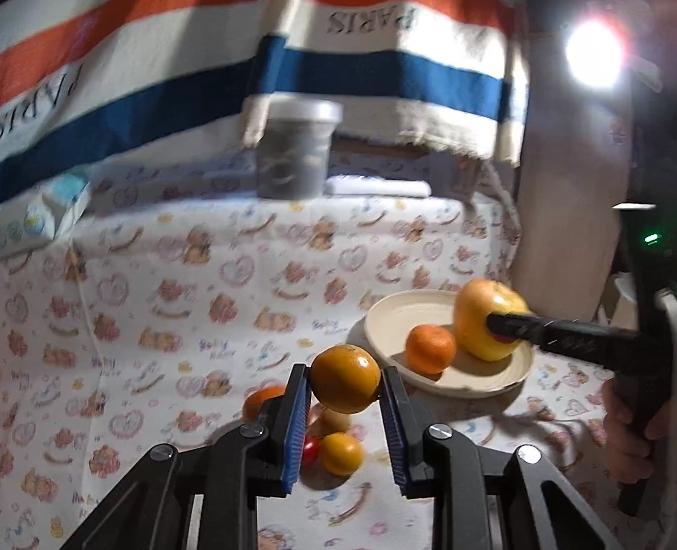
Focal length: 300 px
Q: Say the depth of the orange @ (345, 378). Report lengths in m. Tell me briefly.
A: Looking through the camera, the orange @ (345, 378) is about 0.106 m away.
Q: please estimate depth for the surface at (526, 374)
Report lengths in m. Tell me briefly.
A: The surface at (526, 374) appears at a camera distance of 0.237 m.
